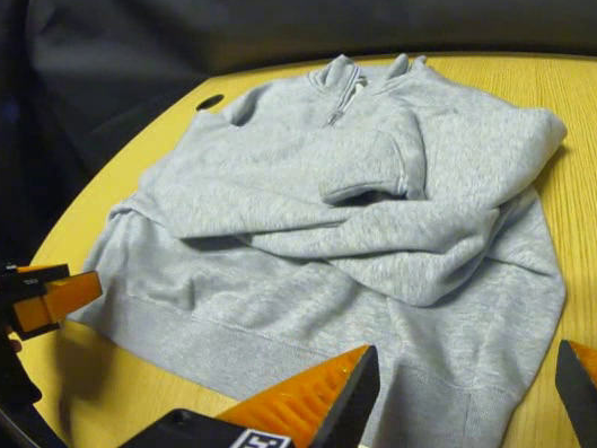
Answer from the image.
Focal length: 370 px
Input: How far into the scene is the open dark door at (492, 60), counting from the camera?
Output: not in the image
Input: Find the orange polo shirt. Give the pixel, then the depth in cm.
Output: can't see any orange polo shirt
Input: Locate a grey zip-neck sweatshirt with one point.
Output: (339, 240)
